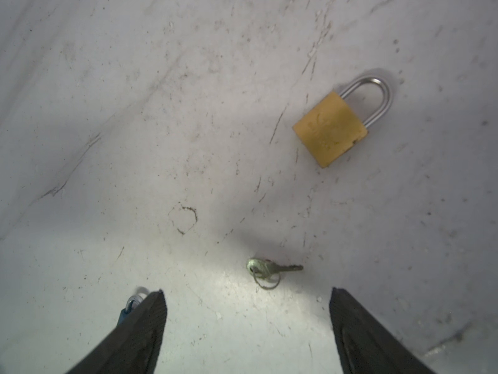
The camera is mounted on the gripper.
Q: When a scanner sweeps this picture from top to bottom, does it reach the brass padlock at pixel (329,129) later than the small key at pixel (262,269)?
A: no
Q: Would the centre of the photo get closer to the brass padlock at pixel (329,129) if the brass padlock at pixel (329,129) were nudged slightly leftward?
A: yes
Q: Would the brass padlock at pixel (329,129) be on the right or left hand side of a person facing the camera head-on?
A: left
